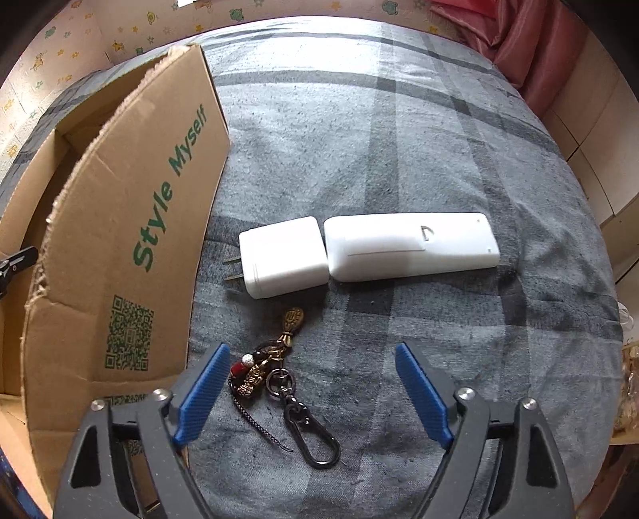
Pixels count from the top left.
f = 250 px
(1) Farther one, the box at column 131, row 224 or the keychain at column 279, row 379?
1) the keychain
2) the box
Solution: 1
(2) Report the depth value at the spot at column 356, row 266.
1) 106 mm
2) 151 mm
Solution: 2
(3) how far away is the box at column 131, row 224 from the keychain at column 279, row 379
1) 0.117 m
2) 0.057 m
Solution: 1
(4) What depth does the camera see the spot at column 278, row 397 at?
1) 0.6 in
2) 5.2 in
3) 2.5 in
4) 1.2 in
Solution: 2
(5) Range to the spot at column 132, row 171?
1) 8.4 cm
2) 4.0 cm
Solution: 1
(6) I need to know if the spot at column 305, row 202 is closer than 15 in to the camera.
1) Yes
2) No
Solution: 1
